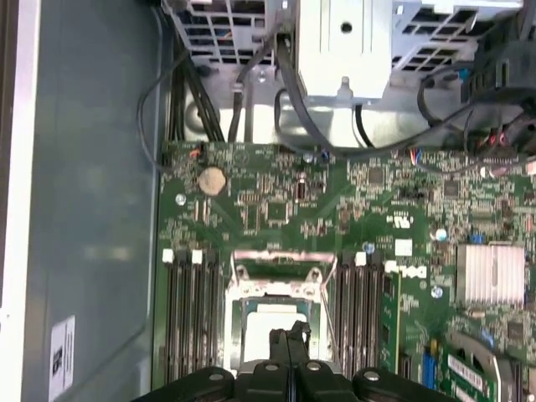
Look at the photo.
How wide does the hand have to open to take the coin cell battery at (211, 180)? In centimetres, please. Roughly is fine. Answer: 2 cm
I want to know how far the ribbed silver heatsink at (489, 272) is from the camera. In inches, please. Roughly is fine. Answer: 10 in
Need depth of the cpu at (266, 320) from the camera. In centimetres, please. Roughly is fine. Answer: 24 cm
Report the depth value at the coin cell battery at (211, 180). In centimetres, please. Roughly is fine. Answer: 25 cm
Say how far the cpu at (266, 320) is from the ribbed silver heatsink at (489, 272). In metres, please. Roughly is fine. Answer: 0.17 m
